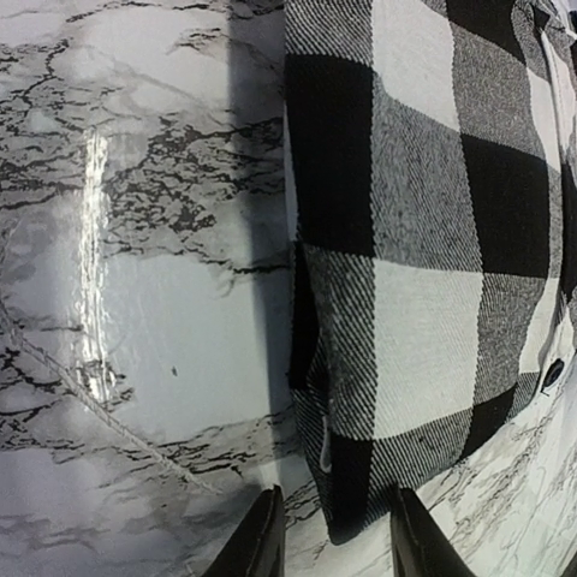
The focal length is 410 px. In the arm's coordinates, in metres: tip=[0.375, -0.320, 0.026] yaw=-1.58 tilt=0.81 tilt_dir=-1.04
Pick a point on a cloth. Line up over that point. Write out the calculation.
Cloth: at (451, 247)
Where the gripper would land: (338, 507)
Offset right in the image ≈ 0.023 m
Offset up in the image ≈ 0.064 m
Image right, in the arm's axes = (cos(yaw), sin(yaw)) = (cos(-1.58), sin(-1.58)) = (-0.009, -1.000)
Image up, in the arm's axes = (-sin(yaw), cos(yaw)) = (1.000, -0.009)
Move = offset right * image right + offset up * image up = 0.023 * (-0.009, -1.000) + 0.064 * (1.000, -0.009) = (0.064, -0.024) m
New position = tip + move = (0.375, -0.320) + (0.064, -0.024) = (0.439, -0.344) m
Length of the move = sqrt(0.064^2 + (-0.024)^2) = 0.068 m
Lined up already (within 0.02 m)? 0.068 >= 0.02, so no
